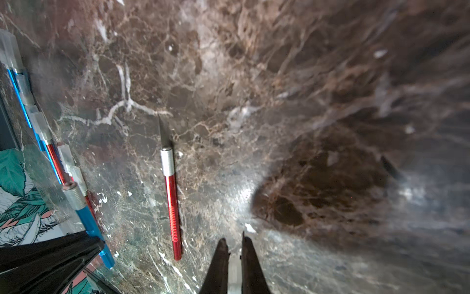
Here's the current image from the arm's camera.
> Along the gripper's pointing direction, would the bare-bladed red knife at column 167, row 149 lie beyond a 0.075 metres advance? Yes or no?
No
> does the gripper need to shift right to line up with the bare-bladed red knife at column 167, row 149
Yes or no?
No
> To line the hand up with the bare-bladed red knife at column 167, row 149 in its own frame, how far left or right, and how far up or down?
Left: 0.048 metres / up: 0.036 metres
